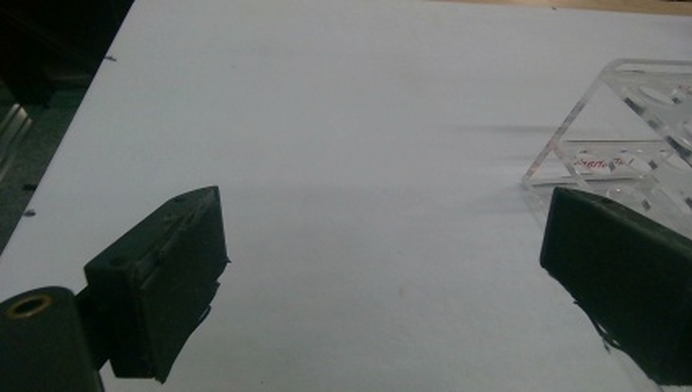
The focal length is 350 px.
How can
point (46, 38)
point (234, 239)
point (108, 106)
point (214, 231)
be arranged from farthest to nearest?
point (46, 38) > point (108, 106) > point (234, 239) > point (214, 231)

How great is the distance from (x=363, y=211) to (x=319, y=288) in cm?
4.5

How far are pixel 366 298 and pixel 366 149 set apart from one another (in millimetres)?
87

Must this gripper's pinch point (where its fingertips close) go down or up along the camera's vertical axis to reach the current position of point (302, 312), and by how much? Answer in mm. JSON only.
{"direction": "down", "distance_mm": 38}

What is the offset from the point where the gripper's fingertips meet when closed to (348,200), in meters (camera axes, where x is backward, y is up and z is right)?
(-0.061, 0.004, -0.009)

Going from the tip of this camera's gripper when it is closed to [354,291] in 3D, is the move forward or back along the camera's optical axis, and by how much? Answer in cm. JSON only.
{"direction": "forward", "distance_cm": 3.1}

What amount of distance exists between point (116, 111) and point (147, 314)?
17.6cm

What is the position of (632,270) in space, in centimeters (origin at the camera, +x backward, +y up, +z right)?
(-7.3, -1.6, 6.0)

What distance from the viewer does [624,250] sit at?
7.5cm

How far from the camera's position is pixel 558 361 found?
0.135 meters

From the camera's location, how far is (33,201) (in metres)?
0.153

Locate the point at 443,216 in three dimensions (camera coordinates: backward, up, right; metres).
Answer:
(-0.174, -0.011, 0.049)

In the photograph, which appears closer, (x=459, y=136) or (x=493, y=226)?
(x=493, y=226)

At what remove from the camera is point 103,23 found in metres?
1.069

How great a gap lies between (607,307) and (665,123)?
0.087 m

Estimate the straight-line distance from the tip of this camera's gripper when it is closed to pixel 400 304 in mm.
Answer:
50

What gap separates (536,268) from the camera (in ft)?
0.529

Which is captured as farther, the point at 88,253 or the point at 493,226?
the point at 493,226

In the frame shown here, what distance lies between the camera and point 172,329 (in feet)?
0.224

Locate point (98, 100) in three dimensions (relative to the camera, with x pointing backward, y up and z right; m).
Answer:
(-0.199, 0.054, -0.139)

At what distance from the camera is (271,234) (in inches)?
6.13

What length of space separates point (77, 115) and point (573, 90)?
332mm

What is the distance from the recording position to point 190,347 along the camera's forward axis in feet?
0.400

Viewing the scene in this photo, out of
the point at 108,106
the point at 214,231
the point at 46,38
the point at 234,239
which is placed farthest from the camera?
the point at 46,38

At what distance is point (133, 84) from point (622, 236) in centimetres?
24.3

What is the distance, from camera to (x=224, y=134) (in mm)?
193
